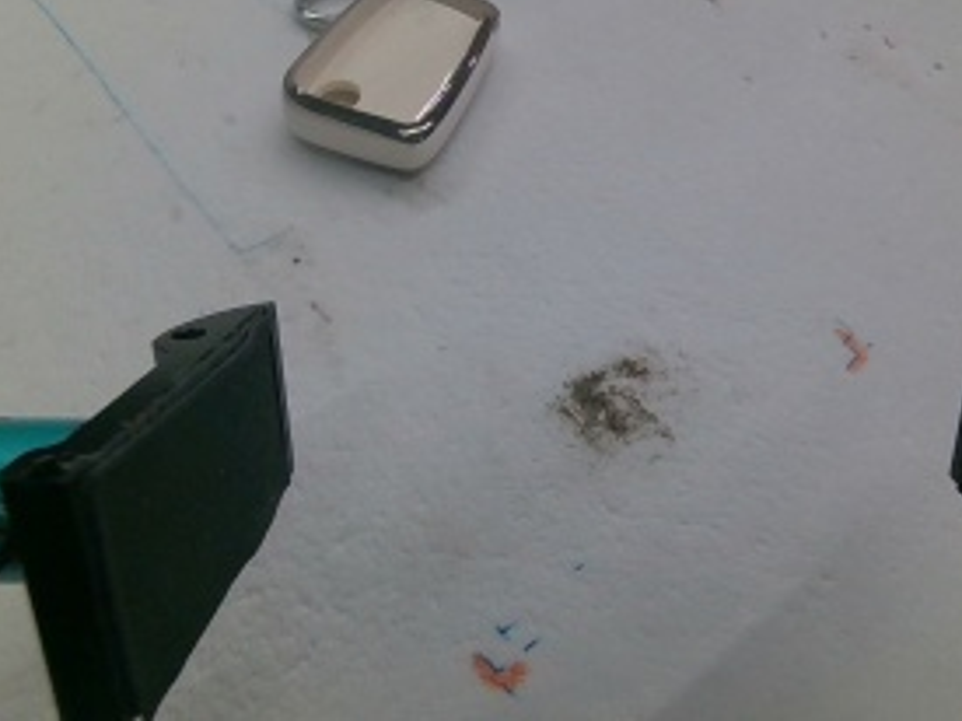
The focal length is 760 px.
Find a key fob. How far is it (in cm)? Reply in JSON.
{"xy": [383, 78], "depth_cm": 19.3}
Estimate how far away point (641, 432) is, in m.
0.150
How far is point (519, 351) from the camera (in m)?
0.159
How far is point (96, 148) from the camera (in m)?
0.185
